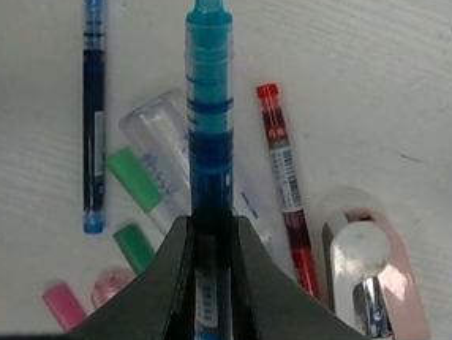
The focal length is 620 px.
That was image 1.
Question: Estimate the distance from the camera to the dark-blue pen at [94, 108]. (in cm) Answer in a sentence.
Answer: In camera coordinates, the dark-blue pen at [94, 108] has a depth of 28.2 cm.

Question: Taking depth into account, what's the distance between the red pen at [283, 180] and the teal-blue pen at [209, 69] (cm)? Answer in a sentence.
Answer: The distance from the red pen at [283, 180] to the teal-blue pen at [209, 69] is 16.5 cm.

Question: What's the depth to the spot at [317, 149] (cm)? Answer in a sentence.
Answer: The distance from the camera to the spot at [317, 149] is 28.6 cm.

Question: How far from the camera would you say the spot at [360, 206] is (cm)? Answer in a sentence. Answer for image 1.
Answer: The z-distance from the camera to the spot at [360, 206] is 29.0 cm.

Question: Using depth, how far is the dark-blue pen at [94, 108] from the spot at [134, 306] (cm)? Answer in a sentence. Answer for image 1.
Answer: The segment joining the dark-blue pen at [94, 108] and the spot at [134, 306] has a length of 20.1 cm.

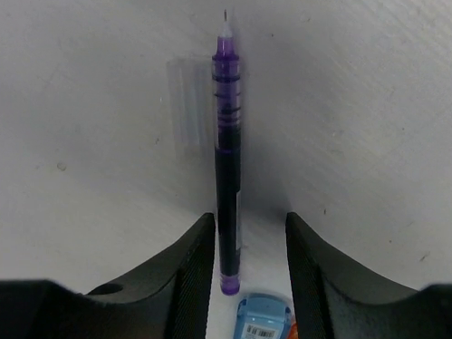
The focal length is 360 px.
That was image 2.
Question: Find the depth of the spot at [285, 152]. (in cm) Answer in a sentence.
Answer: Along the camera's viewing axis, the spot at [285, 152] is 13.3 cm out.

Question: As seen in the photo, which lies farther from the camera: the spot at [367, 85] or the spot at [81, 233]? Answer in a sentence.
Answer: Between the spot at [81, 233] and the spot at [367, 85], the one that lies farther from the camera is the spot at [81, 233].

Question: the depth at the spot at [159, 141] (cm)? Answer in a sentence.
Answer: The depth at the spot at [159, 141] is 14.0 cm.

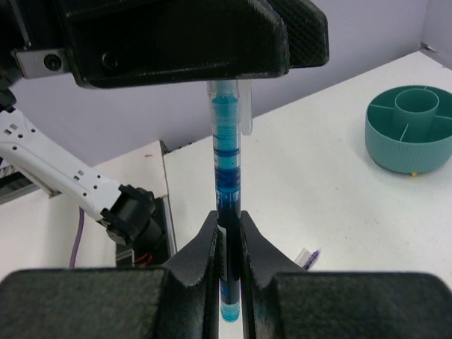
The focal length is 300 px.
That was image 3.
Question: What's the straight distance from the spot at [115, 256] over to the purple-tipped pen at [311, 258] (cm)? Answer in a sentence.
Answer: Measured in 3D, the distance from the spot at [115, 256] to the purple-tipped pen at [311, 258] is 38.2 cm.

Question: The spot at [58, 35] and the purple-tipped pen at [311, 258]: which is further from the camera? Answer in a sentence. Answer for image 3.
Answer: Of the spot at [58, 35] and the purple-tipped pen at [311, 258], the camera is farther from the purple-tipped pen at [311, 258].

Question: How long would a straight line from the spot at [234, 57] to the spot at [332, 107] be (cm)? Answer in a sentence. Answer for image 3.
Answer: Going straight from the spot at [234, 57] to the spot at [332, 107] covers 66.9 cm.

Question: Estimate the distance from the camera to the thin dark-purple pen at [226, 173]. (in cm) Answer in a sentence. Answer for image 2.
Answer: The range from the camera to the thin dark-purple pen at [226, 173] is 13.5 cm.

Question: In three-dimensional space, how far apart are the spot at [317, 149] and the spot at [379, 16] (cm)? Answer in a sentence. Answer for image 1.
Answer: The distance of the spot at [317, 149] from the spot at [379, 16] is about 6.6 cm.

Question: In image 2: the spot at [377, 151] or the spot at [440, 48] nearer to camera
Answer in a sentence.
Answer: Looking at the spot at [377, 151] and the spot at [440, 48], what sits nearer the lens is the spot at [440, 48].

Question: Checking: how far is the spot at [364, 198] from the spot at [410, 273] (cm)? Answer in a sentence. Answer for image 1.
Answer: The spot at [364, 198] and the spot at [410, 273] sit about 3.9 cm from each other.

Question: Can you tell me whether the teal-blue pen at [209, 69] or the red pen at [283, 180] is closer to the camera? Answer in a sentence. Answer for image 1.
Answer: Comparing the teal-blue pen at [209, 69] and the red pen at [283, 180], the smaller distance from the camera belongs to the teal-blue pen.

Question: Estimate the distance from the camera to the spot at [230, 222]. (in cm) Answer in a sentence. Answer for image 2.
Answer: The spot at [230, 222] lies at roughly 14.6 cm from the camera.

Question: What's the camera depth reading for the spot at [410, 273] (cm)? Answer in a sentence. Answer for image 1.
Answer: The spot at [410, 273] has a depth from the camera of 27.3 cm.

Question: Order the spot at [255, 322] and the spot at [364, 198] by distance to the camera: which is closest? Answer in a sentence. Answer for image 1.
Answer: Weighing the spot at [255, 322] against the spot at [364, 198] for camera distance, the nearer is the spot at [255, 322].

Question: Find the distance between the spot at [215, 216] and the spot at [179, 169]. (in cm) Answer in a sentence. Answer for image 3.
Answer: Measured point to point, the spot at [215, 216] and the spot at [179, 169] are 58.6 cm apart.

